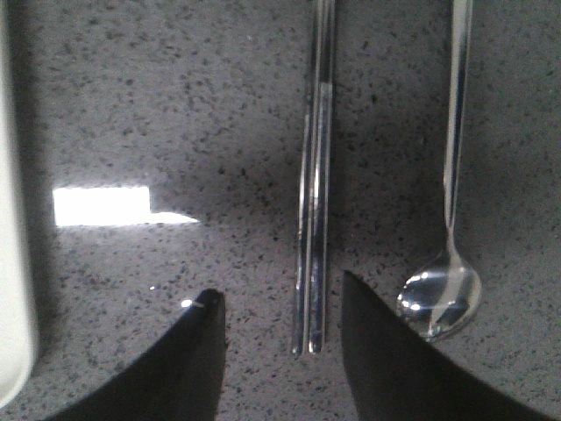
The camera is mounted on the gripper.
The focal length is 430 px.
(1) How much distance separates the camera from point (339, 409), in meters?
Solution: 0.199 m
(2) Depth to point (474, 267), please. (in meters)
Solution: 0.187 m
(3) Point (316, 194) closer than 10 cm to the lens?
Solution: no
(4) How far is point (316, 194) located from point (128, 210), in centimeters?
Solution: 7.6 cm
